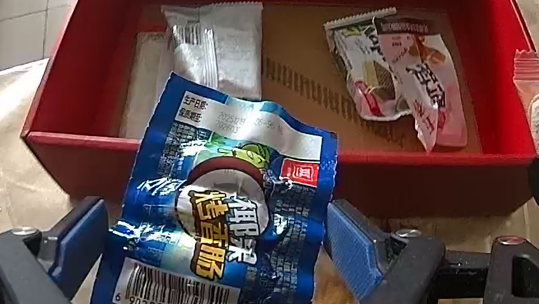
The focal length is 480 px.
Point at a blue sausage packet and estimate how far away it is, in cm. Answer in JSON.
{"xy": [220, 209], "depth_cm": 13.7}
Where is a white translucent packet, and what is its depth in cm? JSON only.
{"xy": [220, 50], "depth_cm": 28.8}
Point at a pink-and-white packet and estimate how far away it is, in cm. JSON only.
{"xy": [427, 82], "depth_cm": 26.1}
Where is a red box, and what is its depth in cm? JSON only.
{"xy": [401, 189], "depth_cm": 21.8}
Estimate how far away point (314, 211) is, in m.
0.141
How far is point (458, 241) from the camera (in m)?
0.237
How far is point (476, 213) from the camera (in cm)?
23.8
